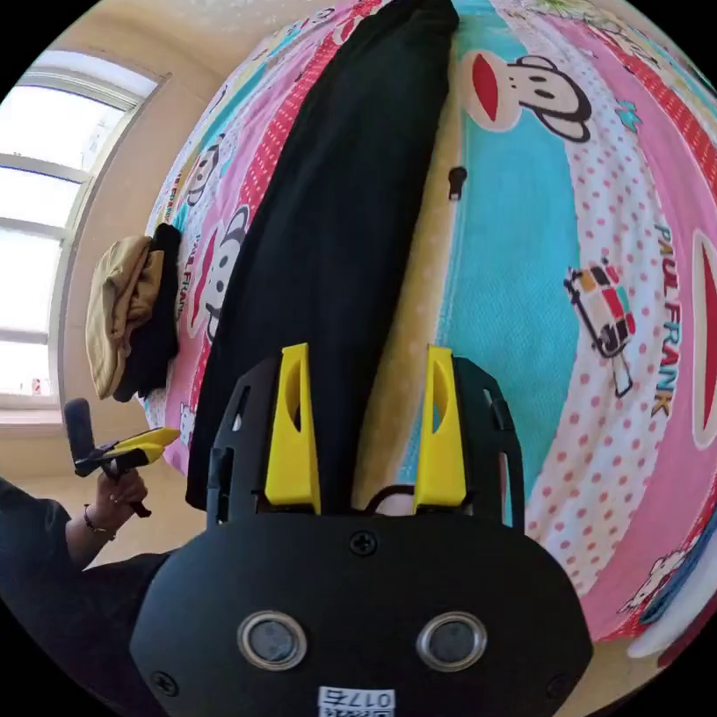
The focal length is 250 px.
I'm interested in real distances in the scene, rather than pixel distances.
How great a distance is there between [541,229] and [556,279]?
0.129 ft

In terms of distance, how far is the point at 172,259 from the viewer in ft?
1.224

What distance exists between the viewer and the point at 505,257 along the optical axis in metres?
0.144

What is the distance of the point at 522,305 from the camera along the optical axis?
0.457 ft

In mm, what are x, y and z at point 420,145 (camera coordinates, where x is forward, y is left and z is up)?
(164, -54, 188)

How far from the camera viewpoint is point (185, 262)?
0.364 meters

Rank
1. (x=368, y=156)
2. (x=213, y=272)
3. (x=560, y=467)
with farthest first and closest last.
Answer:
1. (x=213, y=272)
2. (x=368, y=156)
3. (x=560, y=467)

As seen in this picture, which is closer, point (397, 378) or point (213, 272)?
point (397, 378)

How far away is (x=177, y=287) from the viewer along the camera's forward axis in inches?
14.65

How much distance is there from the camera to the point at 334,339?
18.5 cm

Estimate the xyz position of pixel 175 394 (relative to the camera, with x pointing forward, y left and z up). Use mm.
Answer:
(345, 307, -62)

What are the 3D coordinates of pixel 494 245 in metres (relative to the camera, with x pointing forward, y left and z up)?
(0.147, -0.096, 0.079)

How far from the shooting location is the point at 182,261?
1.222ft

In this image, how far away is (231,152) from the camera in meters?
0.327

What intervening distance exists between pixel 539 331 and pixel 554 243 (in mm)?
66

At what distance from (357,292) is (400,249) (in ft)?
0.151

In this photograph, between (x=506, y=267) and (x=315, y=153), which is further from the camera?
(x=315, y=153)

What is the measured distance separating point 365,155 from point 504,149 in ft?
0.405

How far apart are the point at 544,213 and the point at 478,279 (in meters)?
0.078

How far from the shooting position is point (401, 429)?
0.564 ft

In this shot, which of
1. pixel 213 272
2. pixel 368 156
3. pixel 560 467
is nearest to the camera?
pixel 560 467

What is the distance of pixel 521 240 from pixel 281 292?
199 mm

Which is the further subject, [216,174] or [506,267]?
[216,174]
